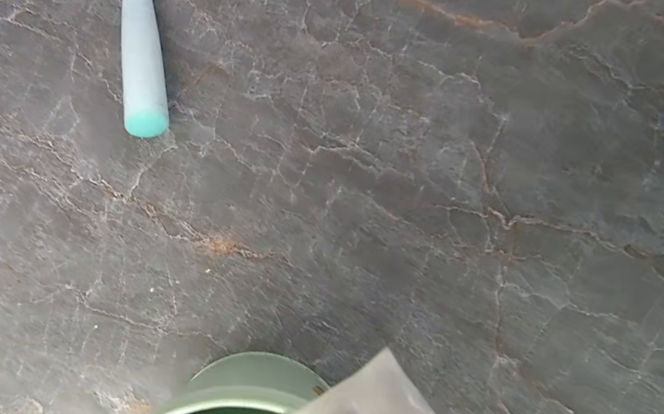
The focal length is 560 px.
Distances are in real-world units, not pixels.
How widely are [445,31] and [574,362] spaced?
0.573 feet

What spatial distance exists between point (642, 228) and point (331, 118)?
0.161 meters

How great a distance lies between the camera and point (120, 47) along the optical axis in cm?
32.9

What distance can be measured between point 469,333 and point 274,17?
19.6cm

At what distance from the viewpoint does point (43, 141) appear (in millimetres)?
316

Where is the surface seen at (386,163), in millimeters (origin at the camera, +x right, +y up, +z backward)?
(26, 21, -332)

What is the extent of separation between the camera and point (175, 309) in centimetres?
30.7

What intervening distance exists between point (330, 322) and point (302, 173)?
7.9cm

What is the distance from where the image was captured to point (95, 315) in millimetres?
302

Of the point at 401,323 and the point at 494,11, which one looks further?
the point at 494,11

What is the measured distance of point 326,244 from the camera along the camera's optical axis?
1.054 feet

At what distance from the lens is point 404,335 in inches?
12.48

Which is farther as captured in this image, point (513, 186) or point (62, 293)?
point (513, 186)

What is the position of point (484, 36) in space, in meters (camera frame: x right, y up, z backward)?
(0.076, 0.085, -0.348)

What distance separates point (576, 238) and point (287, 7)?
7.56 inches

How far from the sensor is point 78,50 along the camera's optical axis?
0.327 meters

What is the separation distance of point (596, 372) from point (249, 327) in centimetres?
17.1

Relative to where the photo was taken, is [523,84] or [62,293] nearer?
[62,293]

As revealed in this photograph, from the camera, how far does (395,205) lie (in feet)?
1.077

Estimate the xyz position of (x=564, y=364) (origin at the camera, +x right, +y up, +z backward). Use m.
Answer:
(0.110, -0.075, -0.322)

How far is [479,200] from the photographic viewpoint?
0.333 metres
